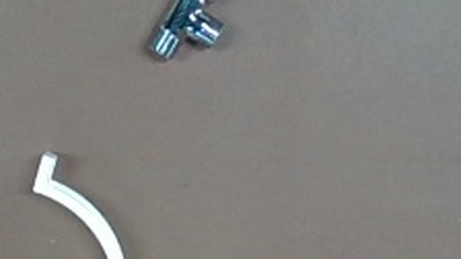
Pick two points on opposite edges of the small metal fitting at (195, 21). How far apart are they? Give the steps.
Actual span ≈ 3.4 cm
Endpoints: (170, 10), (218, 32)
Apparent span = √((218 - 170)² + (32 - 10)²) = 53 px
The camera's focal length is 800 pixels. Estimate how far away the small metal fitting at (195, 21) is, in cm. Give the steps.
Depth = focal length × actual span / apparent span = 800 × 3.4 / 53 = 51.3 cm
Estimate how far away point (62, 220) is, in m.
0.558
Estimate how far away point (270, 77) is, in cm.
53.3
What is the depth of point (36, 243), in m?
0.562
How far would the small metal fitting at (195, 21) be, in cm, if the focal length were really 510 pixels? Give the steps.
Depth = focal length × actual span / apparent span = 510 × 3.4 / 53 = 32.7 cm
